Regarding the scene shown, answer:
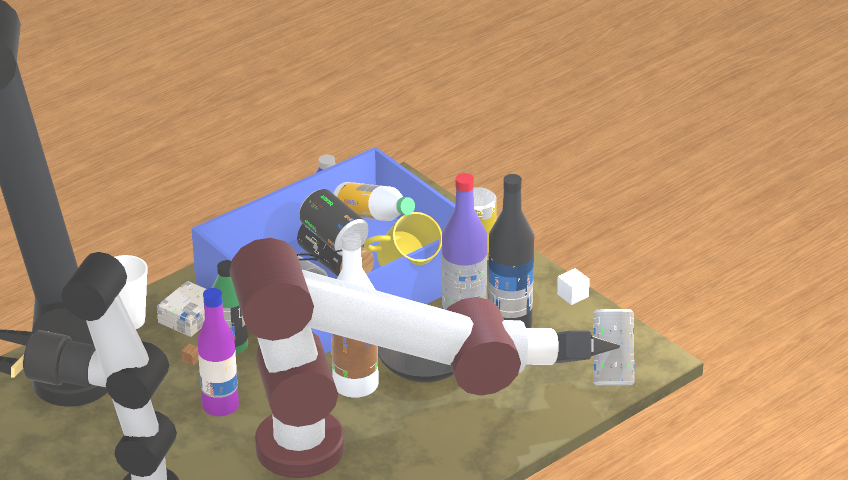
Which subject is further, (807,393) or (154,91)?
(154,91)

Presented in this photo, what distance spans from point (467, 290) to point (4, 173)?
0.816 m

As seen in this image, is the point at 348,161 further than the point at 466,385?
Yes

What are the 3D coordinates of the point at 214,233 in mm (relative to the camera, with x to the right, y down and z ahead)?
(-365, -11, 4226)

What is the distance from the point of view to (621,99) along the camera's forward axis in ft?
20.011

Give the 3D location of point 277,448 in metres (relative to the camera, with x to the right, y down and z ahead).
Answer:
(-0.233, 0.331, 3.859)

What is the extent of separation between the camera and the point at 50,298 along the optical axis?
12.783ft

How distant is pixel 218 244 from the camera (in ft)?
13.929

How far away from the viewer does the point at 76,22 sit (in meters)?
6.416

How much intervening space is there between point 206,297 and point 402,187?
616 millimetres

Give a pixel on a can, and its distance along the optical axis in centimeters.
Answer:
(331,218), 417.6 centimeters

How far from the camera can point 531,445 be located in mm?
3914

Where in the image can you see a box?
[183,309]

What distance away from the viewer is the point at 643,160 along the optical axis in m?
5.882

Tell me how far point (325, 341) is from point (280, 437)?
0.284 m

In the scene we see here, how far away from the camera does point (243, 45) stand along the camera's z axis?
6.318 meters

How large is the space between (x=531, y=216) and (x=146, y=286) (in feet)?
5.670

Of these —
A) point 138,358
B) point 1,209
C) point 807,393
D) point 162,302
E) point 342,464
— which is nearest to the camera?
point 138,358

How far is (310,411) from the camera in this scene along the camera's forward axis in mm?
3788
